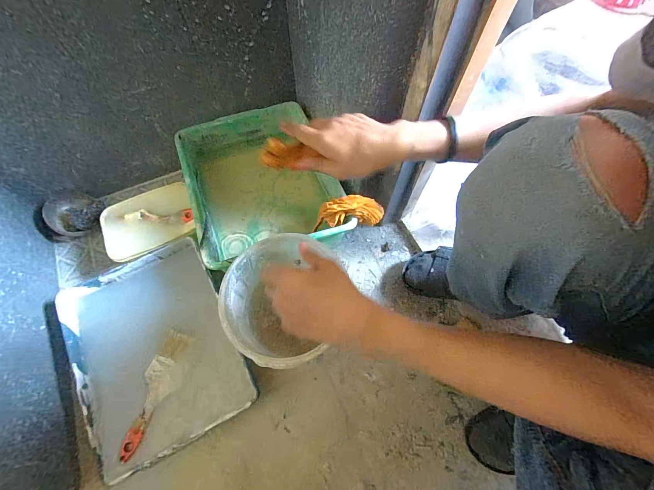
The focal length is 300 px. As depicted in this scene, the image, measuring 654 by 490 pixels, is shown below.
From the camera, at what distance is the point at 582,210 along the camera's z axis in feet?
0.624

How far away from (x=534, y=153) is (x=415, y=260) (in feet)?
1.485

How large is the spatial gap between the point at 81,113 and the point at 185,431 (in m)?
0.649

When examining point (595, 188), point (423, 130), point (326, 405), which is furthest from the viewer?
point (326, 405)

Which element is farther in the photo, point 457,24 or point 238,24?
point 238,24

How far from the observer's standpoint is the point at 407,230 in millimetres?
729

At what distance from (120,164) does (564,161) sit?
2.814 ft

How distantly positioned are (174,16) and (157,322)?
59.5 centimetres

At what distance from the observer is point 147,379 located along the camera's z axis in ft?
1.811

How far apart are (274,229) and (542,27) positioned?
60.4cm

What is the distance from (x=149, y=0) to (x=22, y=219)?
0.532 m

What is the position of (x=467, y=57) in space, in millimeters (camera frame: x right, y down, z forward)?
(175, -234, 372)

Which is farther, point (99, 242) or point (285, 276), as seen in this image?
point (99, 242)

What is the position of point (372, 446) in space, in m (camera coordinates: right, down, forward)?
(0.084, 0.374, 0.553)

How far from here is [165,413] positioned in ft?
1.750

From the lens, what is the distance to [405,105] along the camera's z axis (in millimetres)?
453

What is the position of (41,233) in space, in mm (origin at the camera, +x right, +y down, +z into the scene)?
(-659, -26, 692)

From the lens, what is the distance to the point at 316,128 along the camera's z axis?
0.416 m

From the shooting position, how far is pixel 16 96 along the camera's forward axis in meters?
0.537

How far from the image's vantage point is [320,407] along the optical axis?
584mm

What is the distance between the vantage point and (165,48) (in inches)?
22.71

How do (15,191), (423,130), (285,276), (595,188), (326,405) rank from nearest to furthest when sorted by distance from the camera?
(595,188)
(285,276)
(423,130)
(326,405)
(15,191)
